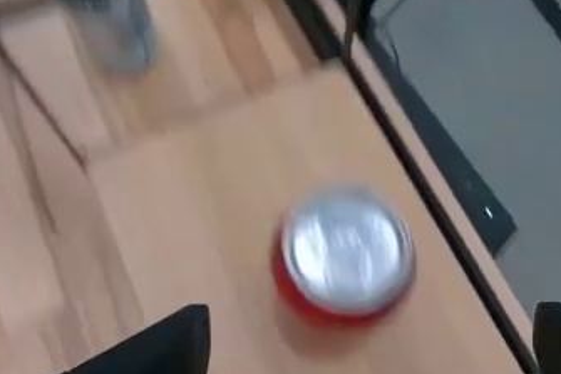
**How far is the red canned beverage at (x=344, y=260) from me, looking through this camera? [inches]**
9.0 inches

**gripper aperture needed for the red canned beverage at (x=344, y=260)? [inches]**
2.4 inches

